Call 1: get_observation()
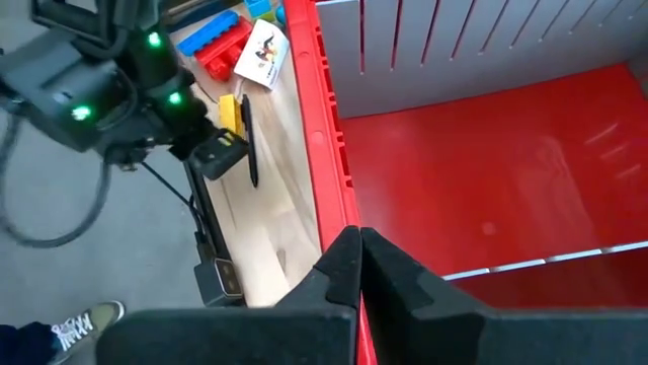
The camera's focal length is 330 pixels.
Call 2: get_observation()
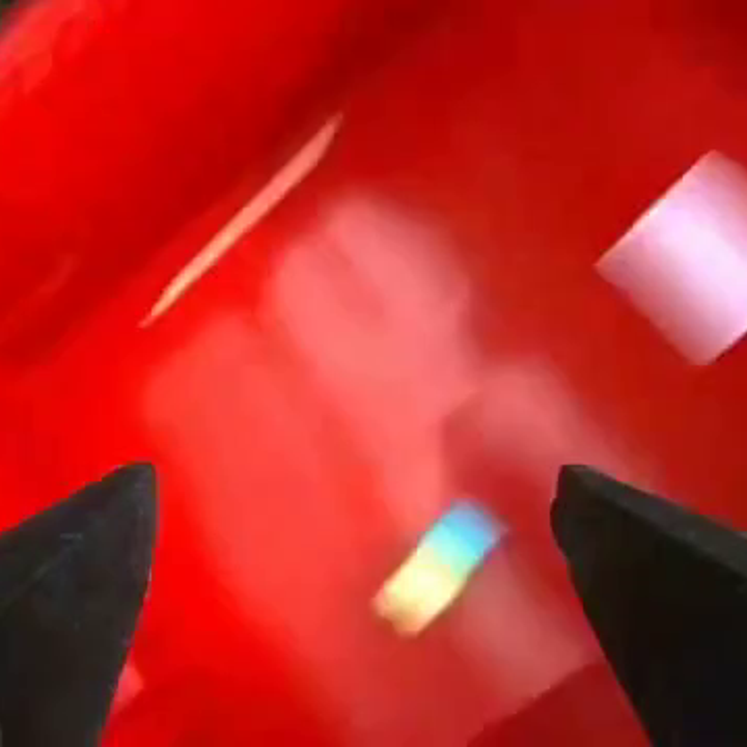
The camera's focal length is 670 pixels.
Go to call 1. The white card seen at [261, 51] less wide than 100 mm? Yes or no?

yes

